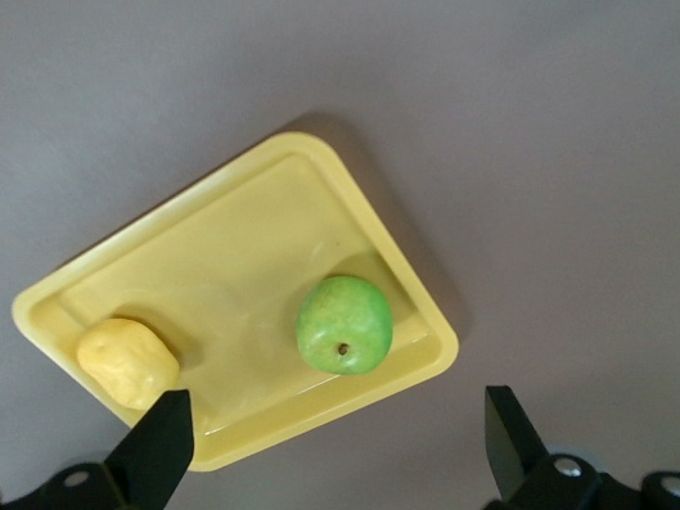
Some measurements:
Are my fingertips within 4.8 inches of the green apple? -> Nope.
